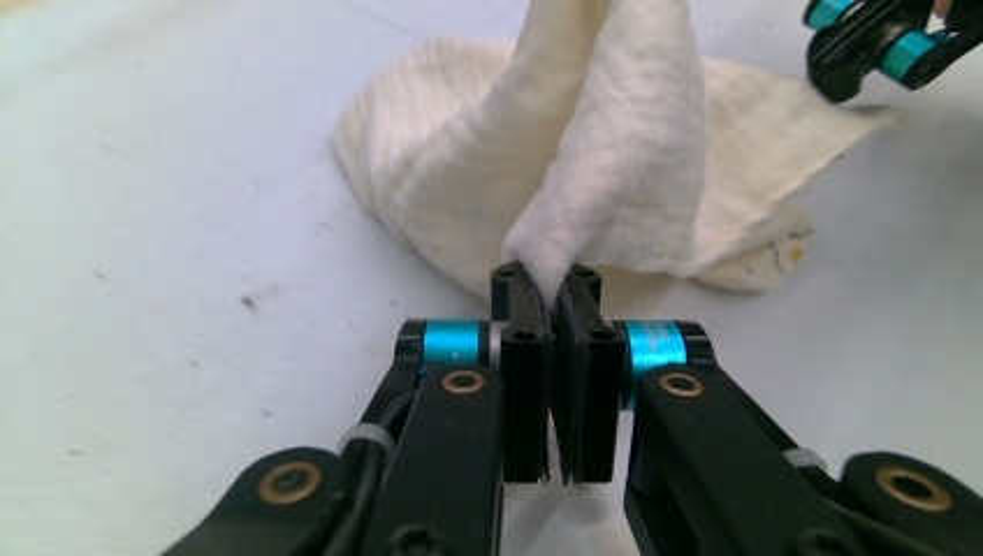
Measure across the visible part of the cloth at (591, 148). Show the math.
True size ≈ 18.9 cm
Endpoints: (337, 148), (845, 148)
Size in the image = 845 − 337 = 508 px
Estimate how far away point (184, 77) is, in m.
0.252
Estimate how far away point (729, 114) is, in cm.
17.3
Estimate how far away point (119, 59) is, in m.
0.258
